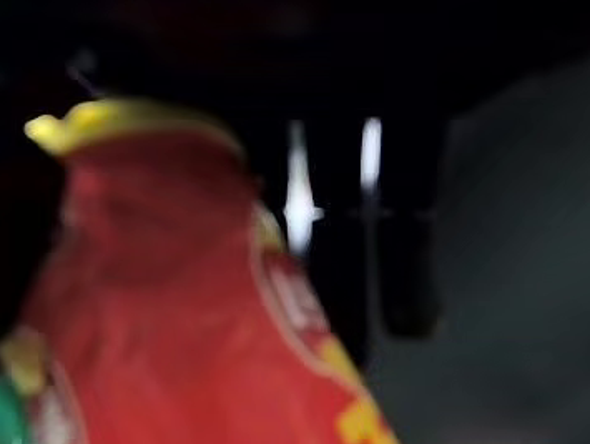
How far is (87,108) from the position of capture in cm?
9.2

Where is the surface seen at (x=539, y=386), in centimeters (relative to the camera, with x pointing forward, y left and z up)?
(53.8, -26.7, -18.1)

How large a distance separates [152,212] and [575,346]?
21.80 inches

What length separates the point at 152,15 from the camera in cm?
5.4

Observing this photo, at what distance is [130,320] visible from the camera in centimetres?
7.9

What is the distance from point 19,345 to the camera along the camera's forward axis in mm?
85

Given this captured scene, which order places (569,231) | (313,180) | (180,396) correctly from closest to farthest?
(180,396), (313,180), (569,231)

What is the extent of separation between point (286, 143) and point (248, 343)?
0.07 meters

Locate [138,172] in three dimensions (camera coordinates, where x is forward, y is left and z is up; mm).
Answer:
(90, 27, 9)

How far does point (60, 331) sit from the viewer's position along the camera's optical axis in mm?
81

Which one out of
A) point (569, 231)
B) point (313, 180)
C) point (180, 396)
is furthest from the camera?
point (569, 231)

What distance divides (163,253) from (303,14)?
48 mm

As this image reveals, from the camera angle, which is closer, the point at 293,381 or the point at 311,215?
the point at 293,381

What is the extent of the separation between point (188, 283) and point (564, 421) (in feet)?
1.89

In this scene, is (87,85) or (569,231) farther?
(569,231)

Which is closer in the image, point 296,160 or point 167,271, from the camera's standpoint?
point 167,271

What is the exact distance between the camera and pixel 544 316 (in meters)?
0.53

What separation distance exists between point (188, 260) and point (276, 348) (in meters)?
0.02

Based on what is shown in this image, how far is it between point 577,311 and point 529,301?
0.05 metres

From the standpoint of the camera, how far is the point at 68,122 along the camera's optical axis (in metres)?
0.09

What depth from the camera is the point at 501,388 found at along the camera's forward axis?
559 millimetres

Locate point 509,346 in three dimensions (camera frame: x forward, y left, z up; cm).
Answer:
(55.3, -24.1, -14.0)

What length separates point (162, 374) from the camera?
78 mm
